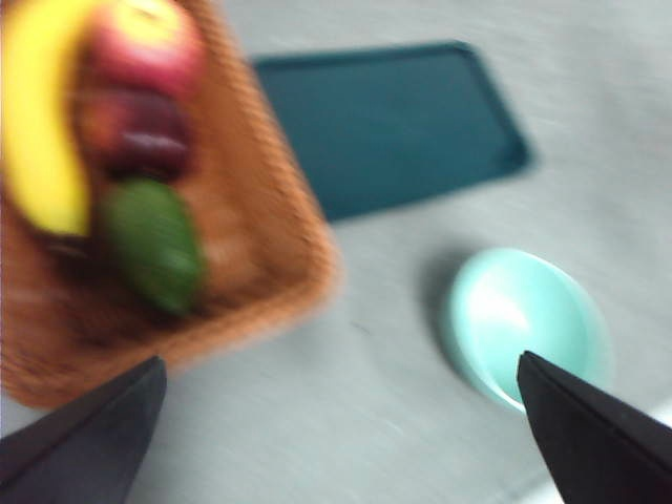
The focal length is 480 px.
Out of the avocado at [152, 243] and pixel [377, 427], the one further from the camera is pixel [377, 427].
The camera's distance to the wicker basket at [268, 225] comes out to 34.0 centimetres.
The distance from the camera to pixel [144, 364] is 11.5 centimetres.
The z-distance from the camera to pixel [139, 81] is 31.6 centimetres.
